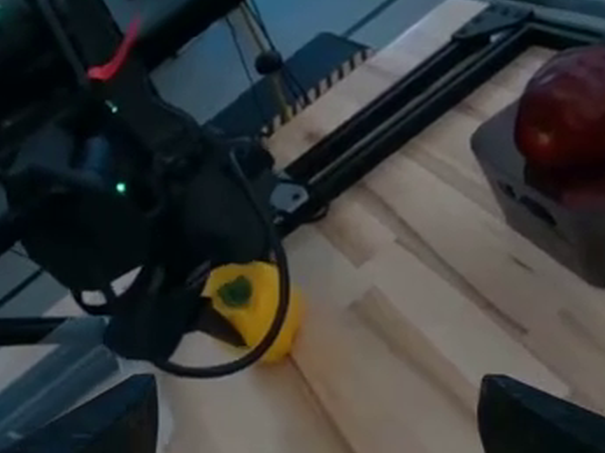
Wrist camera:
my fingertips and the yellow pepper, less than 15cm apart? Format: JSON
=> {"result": false}
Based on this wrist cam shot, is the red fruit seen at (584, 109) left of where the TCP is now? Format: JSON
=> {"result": false}
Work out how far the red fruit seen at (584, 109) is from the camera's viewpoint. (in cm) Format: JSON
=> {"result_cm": 33.8}
